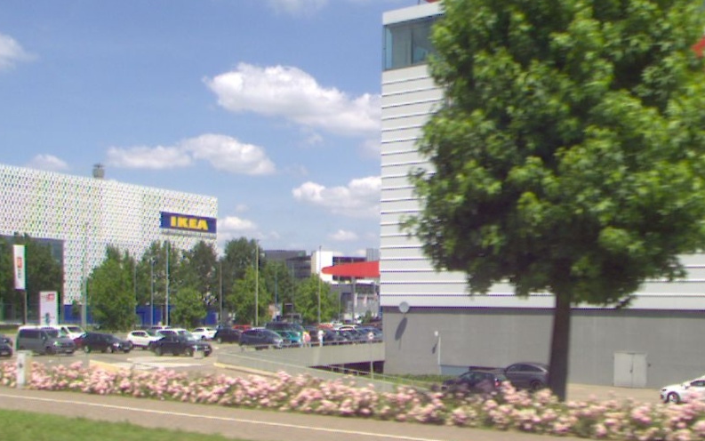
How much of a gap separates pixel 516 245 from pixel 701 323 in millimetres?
44804

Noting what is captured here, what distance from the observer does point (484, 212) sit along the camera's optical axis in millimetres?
12607

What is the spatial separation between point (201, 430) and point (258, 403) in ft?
13.5

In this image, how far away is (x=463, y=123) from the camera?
12276 mm

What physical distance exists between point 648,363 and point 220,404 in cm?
4379

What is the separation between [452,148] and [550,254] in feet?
6.77

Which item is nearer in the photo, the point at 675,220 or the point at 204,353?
the point at 675,220

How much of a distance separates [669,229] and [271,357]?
45382mm

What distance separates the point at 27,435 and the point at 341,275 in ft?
190

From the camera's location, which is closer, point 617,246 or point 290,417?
point 617,246

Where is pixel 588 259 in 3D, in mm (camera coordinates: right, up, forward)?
(3180, -495, 11536)

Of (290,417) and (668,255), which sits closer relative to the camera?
(668,255)

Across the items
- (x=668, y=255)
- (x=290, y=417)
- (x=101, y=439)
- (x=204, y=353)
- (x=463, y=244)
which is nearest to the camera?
(x=101, y=439)

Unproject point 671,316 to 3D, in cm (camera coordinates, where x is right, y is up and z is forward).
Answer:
(1999, -575, 5322)

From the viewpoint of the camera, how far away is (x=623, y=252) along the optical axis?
1107 centimetres

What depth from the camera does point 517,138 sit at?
11893 millimetres

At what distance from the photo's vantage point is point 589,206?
36.6 ft

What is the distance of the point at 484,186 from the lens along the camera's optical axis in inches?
466

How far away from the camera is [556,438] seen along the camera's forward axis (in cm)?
1106

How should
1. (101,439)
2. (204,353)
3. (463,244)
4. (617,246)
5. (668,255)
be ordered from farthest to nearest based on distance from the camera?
(204,353), (463,244), (668,255), (617,246), (101,439)

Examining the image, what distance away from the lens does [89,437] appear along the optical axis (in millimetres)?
10579

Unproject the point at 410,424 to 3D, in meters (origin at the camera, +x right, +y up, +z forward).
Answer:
(0.86, -2.88, 12.61)

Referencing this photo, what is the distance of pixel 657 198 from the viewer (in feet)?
36.6
